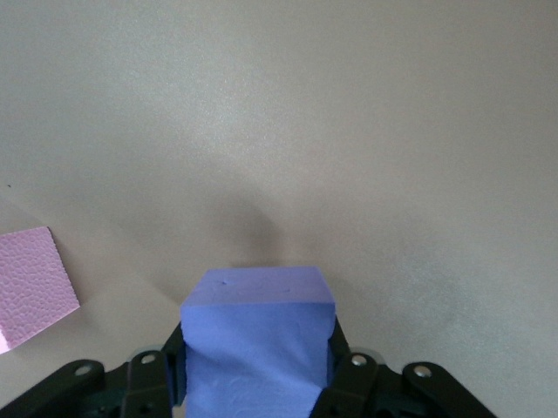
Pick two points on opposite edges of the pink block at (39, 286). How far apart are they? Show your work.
Physical size ≈ 6.7 cm
Edge pixels: (39, 227), (39, 331)
Size in pixels = 331 - 227 = 104 px
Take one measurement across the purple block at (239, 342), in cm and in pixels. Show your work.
Physical size ≈ 5.6 cm
Edge pixels: (185, 342), (327, 342)
Size in pixels = 327 - 185 = 142 px
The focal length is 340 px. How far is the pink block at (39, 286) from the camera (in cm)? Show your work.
Distance = focal length * physical size / size in pixels = 340 * 6.7 / 104 = 21.9 cm
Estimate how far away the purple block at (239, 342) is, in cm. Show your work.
Distance = focal length * physical size / size in pixels = 340 * 5.6 / 142 = 13.4 cm
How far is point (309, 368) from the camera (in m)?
0.134
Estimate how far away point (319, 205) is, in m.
0.220
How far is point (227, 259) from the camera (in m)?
0.225
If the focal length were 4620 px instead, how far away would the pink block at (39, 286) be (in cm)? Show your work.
Distance = focal length * physical size / size in pixels = 4620 * 6.7 / 104 = 297.6 cm
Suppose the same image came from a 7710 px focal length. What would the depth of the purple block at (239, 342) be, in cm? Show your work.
Distance = focal length * physical size / size in pixels = 7710 * 5.6 / 142 = 304.1 cm
